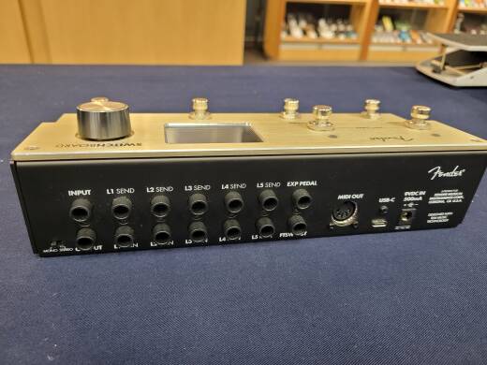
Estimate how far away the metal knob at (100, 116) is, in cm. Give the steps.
Edges: (76, 118), (130, 118)
Physical size ≈ 3.0 cm
Size in pixels = 130 - 76 = 54 px
Focal length ≈ 370 px
Distance = focal length * physical size / size in pixels = 370 * 3.0 / 54 = 20.6 cm
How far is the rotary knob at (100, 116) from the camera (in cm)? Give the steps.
Edges: (76, 118), (130, 118)
Physical size ≈ 3.0 cm
Size in pixels = 130 - 76 = 54 px
Distance = focal length * physical size / size in pixels = 370 * 3.0 / 54 = 20.6 cm
